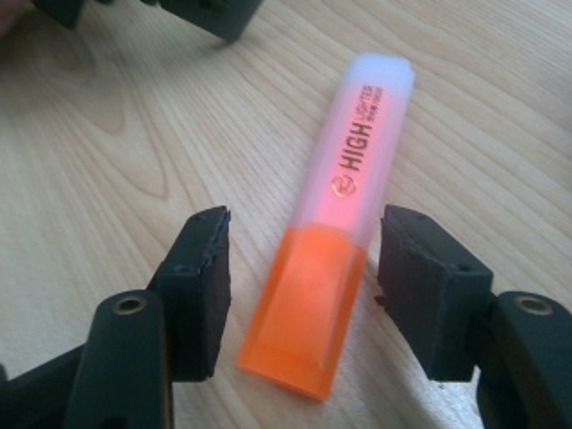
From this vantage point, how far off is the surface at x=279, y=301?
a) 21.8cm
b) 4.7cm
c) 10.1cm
c
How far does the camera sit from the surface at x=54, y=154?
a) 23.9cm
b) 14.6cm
b
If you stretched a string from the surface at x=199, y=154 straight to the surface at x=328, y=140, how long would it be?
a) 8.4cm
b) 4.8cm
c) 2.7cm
b
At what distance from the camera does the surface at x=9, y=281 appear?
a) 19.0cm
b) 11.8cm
b
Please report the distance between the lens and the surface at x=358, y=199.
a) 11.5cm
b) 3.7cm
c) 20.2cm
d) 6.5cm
a
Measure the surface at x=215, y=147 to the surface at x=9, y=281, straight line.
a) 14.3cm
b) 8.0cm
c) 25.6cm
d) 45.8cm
b
